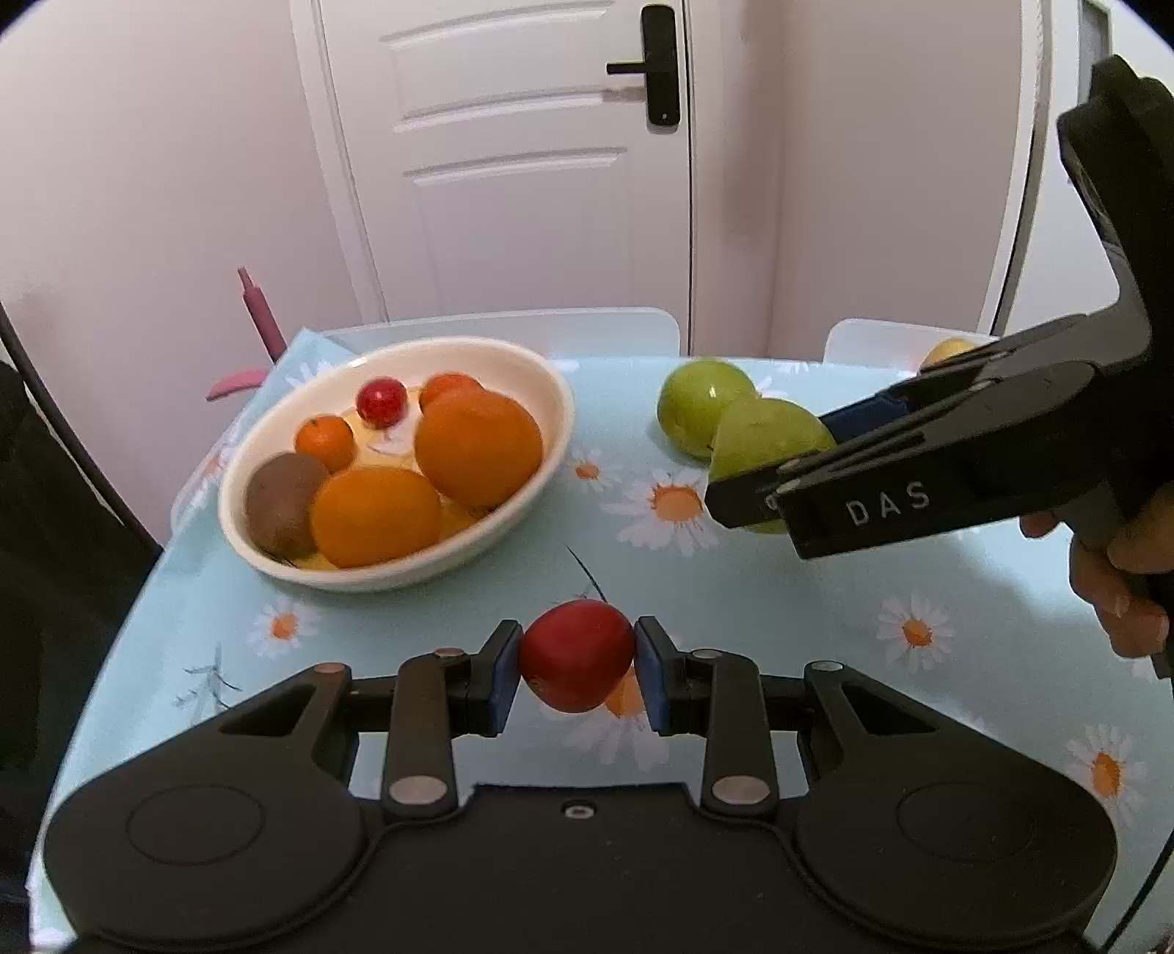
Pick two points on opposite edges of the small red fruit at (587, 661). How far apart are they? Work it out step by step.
Physical size ≈ 2.7 cm
Edge pixels: (535, 620), (618, 686)
Apparent size = √((618 − 535)² + (686 − 620)²) = 106 px
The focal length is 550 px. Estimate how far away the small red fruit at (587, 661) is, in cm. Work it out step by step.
Depth = focal length × physical size ÷ apparent size = 550 × 2.7 ÷ 106 = 14.0 cm
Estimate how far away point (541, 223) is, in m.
1.098
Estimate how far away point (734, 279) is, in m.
1.153
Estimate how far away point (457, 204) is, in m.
1.073
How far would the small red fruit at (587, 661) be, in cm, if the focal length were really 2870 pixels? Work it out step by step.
Depth = focal length × physical size ÷ apparent size = 2870 × 2.7 ÷ 106 = 73.1 cm
